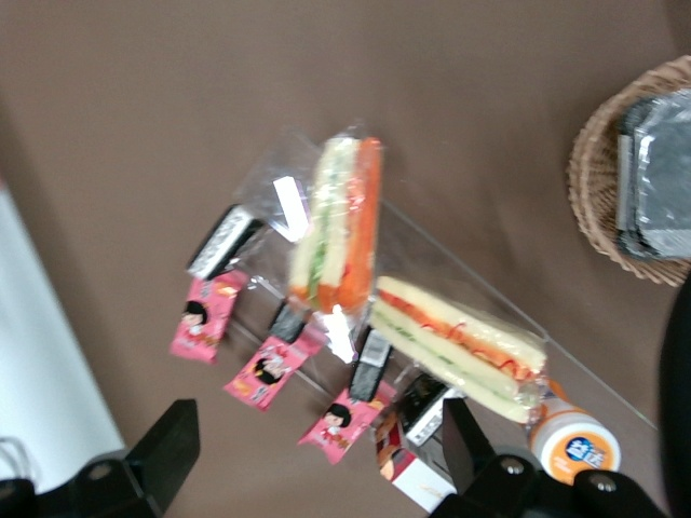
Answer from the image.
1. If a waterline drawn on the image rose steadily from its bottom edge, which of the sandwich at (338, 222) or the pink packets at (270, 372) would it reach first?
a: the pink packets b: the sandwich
a
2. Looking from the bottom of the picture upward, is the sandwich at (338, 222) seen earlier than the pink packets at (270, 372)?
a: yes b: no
b
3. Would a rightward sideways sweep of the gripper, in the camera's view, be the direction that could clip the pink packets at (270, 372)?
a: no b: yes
a
